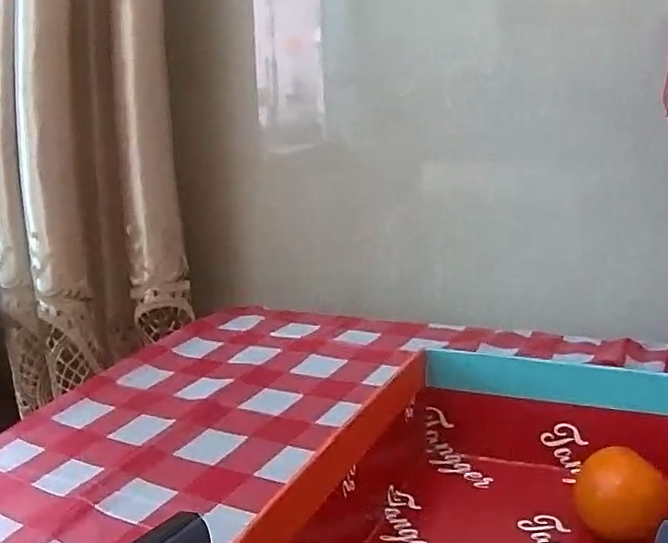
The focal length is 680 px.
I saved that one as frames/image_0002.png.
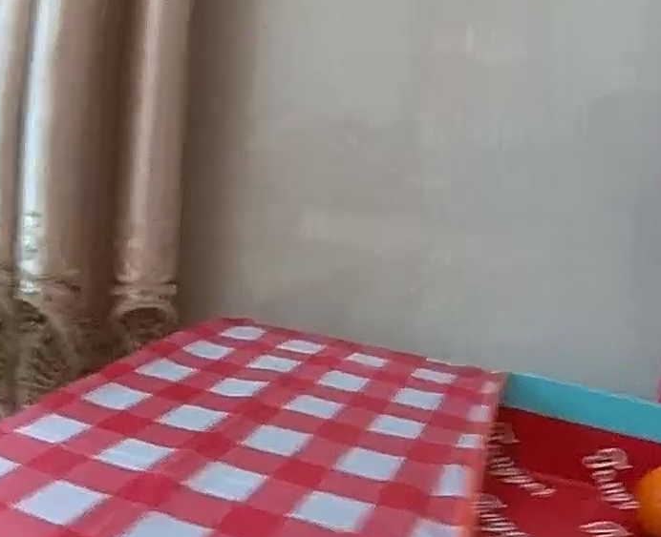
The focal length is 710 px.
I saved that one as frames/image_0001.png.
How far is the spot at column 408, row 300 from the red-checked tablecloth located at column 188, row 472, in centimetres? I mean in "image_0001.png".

I'd say 35 cm.

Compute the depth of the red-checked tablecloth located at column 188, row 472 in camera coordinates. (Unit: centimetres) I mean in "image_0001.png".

The red-checked tablecloth located at column 188, row 472 sits about 35 cm away.

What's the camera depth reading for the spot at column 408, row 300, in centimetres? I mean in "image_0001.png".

The camera is 66 cm from the spot at column 408, row 300.

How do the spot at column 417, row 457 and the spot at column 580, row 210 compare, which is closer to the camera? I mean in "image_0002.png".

It looks like the spot at column 417, row 457 is nearer.

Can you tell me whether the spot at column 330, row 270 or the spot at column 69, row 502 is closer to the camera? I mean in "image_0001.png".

Going with the spot at column 69, row 502.

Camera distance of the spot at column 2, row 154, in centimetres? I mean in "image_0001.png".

59 cm, roughly.

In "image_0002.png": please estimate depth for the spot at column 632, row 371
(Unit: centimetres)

29 cm, roughly.

